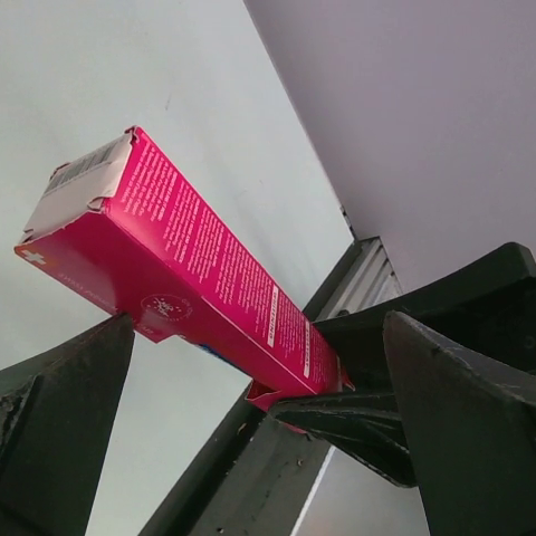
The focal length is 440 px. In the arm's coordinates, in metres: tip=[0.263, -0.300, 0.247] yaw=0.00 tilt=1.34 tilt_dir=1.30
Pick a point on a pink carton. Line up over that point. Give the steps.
Pink carton: pixel (121, 229)
Spot straight below the gripper: (248, 324)
Error right in the image ~ -0.058 m
Error up in the image ~ 0.013 m
Image right, in the arm's axes = (cos(yaw), sin(yaw)) = (cos(0.00), sin(0.00)) = (1.000, 0.000)
Image up, in the arm's axes = (-sin(yaw), cos(yaw)) = (0.000, 1.000)
Move = error right * image right + error up * image up = -0.058 * (1.000, 0.000) + 0.013 * (0.000, 1.000) = (-0.058, 0.013) m
New position = tip + move = (0.263, -0.300) + (-0.058, 0.013) = (0.205, -0.287) m
Length of the move = sqrt((-0.058)**2 + 0.013**2) = 0.059 m
Lined up to begin with (within 0.02 m)? 0.059 >= 0.02, so no
